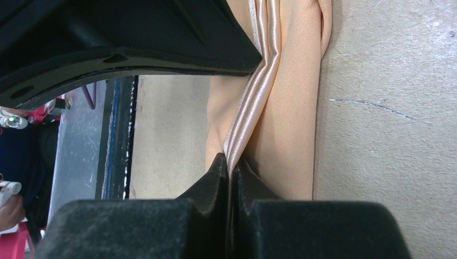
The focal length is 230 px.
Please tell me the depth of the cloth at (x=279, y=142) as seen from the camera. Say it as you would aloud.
five inches
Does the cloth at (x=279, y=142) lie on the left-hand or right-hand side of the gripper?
right
